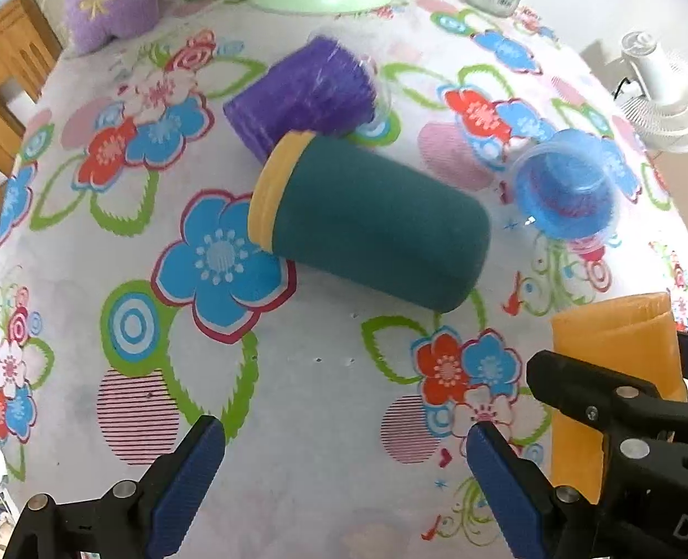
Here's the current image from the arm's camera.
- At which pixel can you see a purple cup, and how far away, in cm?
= column 300, row 96, 16.4 cm
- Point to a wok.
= wok not found
